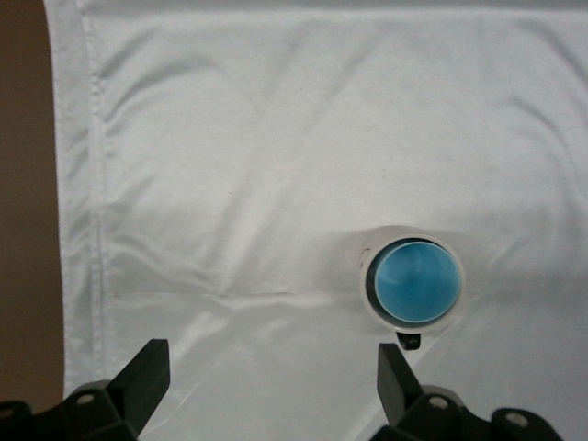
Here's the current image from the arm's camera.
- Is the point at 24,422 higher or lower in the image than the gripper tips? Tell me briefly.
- In the image, the point at 24,422 appears lower than the gripper tips.
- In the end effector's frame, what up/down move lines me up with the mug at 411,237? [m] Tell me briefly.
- It's 0.04 metres up in the gripper's frame.
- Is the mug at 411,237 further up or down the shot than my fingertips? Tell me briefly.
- In the shot, the mug at 411,237 appears further up.
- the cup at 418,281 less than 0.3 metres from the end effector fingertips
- Yes
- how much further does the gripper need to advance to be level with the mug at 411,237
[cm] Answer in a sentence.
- Along the tool axis, the mug at 411,237 sits beyond the tool tip by 16 centimetres.
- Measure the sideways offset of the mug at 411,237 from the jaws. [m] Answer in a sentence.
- Taken left-right from the claw, the mug at 411,237 is located 0.11 metres to the right.
